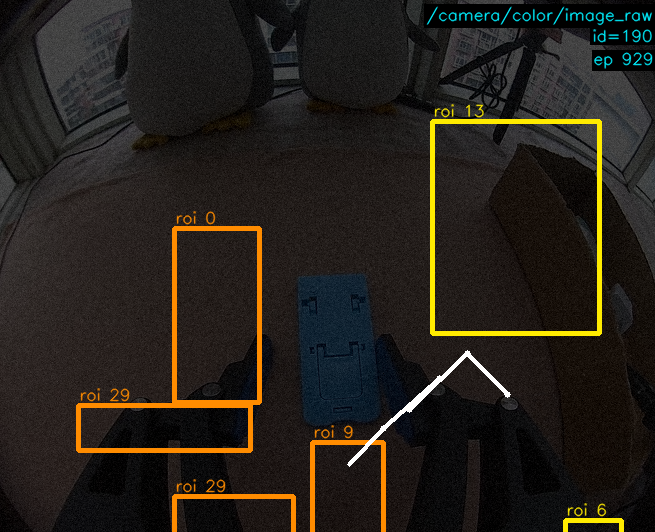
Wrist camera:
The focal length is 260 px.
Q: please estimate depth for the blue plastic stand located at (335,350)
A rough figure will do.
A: ~115mm
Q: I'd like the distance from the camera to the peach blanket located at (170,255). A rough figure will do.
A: ~145mm
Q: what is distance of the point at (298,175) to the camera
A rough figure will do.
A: ~184mm
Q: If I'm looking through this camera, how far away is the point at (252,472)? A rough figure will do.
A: ~87mm
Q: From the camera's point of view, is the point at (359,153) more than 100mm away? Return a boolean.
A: true
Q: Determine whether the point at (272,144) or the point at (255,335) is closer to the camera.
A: the point at (255,335)
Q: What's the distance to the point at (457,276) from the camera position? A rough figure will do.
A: ~145mm
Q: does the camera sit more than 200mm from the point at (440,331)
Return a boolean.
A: false
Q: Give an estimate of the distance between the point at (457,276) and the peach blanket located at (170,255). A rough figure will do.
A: ~183mm
